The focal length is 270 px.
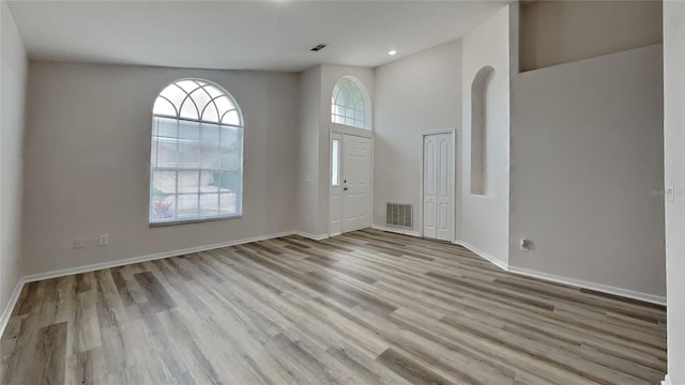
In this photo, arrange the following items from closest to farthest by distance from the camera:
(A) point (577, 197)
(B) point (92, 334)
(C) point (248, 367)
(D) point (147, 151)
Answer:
1. (C) point (248, 367)
2. (B) point (92, 334)
3. (A) point (577, 197)
4. (D) point (147, 151)

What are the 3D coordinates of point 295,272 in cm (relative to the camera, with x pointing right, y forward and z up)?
(-57, 334, -97)

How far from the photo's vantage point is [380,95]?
5.75 meters

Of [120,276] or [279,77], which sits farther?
[279,77]

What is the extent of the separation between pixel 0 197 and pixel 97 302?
1138mm

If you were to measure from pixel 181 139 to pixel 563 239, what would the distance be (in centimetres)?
518

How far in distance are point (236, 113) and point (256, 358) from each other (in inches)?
156

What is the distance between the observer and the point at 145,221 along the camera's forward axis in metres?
3.76

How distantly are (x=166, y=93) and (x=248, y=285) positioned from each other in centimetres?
302

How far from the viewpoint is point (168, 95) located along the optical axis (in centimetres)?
393

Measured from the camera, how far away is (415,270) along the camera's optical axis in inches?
134

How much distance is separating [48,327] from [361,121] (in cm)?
533

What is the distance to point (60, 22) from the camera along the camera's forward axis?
2.42 meters

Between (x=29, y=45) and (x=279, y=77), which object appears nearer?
(x=29, y=45)

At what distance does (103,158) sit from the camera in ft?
11.3

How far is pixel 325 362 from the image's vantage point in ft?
5.70

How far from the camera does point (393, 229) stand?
5.62 metres

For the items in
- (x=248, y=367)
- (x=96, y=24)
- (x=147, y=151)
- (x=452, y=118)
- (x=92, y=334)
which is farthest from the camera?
(x=452, y=118)

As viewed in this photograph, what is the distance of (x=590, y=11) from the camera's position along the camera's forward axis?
3.17m

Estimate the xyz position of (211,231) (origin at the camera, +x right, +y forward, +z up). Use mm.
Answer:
(-2098, 4371, -625)

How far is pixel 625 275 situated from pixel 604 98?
1.83 meters

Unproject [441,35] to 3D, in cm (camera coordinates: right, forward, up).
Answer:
(157, 433, 248)

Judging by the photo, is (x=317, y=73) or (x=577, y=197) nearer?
(x=577, y=197)
